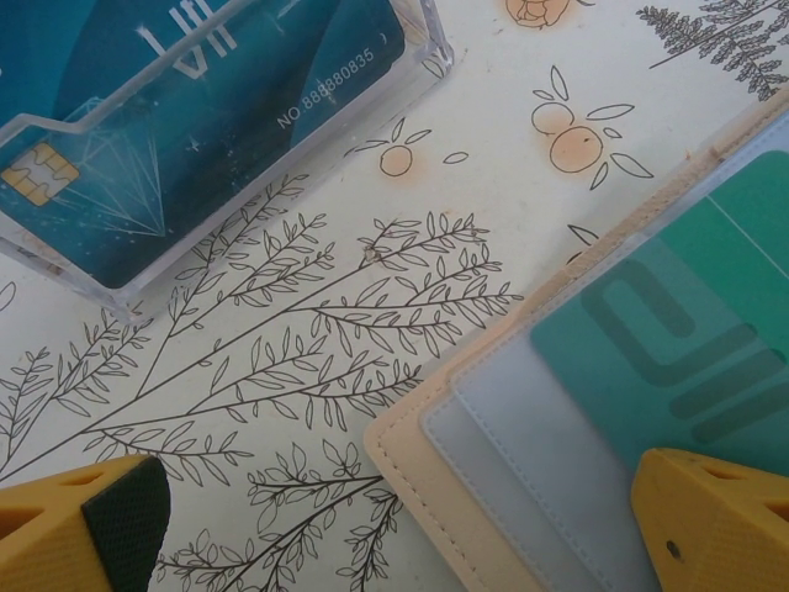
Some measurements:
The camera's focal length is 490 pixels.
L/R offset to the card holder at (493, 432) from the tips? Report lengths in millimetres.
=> Right 20 mm.
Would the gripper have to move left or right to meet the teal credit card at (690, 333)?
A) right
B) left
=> A)
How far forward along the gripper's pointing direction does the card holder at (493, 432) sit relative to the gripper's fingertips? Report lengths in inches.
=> 0.5 in.
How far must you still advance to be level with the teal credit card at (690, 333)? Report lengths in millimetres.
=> 11 mm.
